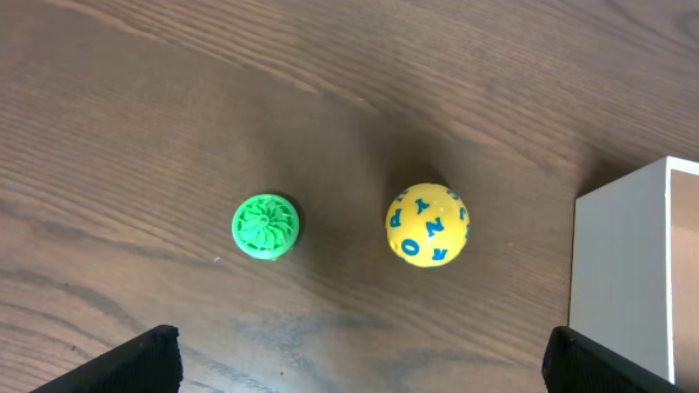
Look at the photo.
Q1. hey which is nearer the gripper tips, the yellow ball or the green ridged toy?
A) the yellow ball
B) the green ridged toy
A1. A) the yellow ball

